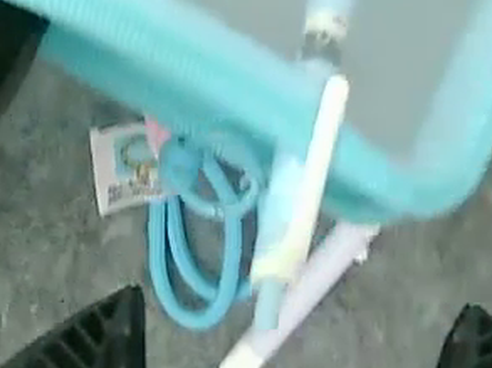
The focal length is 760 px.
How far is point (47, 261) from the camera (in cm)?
26.1
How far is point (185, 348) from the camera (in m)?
0.268
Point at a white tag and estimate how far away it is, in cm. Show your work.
Pixel: (125, 162)
Endpoints: (115, 127), (131, 206)
Span in pixels = sqrt((131 - 115)**2 + (206 - 127)**2) = 81 px
Physical span ~ 2.7 cm
Distance = focal length * physical span / span in pixels = 760 * 2.7 / 81 = 25.3 cm
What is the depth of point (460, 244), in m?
0.265
